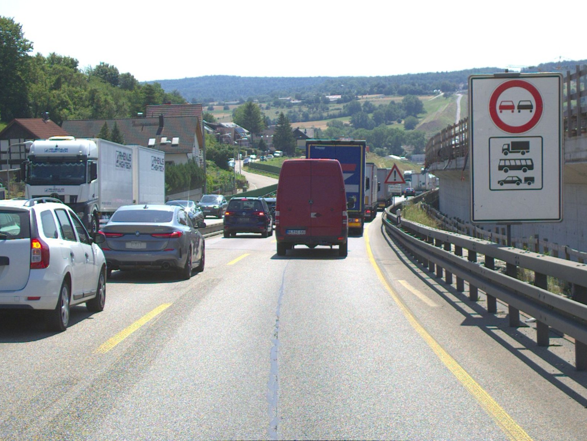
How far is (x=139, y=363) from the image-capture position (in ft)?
39.6

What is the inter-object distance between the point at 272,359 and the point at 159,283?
10770 millimetres

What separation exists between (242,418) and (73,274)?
573 cm

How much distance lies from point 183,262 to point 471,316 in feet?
24.3

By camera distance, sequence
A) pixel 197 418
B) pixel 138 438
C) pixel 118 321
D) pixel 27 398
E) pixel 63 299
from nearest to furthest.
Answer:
pixel 138 438
pixel 197 418
pixel 27 398
pixel 63 299
pixel 118 321

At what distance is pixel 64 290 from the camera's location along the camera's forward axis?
1389cm

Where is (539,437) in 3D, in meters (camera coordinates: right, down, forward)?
(1.64, 1.43, 8.40)

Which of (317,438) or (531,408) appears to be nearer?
(317,438)

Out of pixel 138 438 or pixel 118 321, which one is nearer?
pixel 138 438

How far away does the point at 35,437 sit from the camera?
822 centimetres

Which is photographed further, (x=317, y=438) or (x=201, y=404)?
(x=201, y=404)

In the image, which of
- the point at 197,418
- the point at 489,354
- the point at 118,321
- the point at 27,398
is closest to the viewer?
the point at 197,418

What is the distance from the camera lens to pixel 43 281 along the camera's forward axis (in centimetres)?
1339

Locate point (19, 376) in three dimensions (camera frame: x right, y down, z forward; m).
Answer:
(-2.41, 1.36, 11.08)

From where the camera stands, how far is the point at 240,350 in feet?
43.2

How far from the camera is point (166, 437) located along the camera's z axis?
27.0 ft

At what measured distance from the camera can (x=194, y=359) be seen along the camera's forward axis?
40.7 ft

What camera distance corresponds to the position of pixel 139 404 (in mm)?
9596

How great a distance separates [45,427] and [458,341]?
21.5ft

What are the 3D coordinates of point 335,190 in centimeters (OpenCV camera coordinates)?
(111, -77, 3312)

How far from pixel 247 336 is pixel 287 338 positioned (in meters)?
0.53

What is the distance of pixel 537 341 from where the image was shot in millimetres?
14110

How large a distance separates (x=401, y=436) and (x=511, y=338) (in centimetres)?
643
